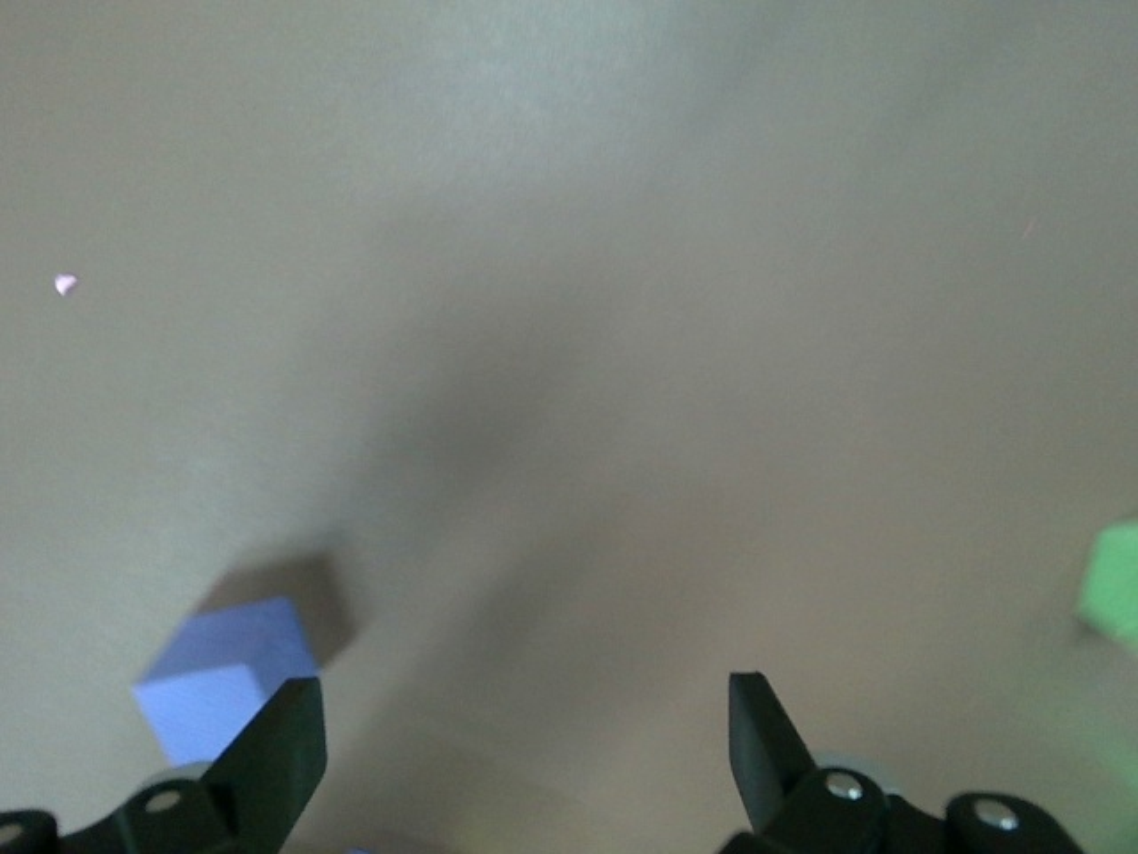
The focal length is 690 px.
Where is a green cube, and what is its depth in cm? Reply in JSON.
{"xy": [1108, 604], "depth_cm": 42.8}
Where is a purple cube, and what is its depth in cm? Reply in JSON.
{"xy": [232, 657], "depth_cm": 34.1}
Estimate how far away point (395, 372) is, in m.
0.354
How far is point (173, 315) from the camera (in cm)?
33.4
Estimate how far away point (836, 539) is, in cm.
41.2
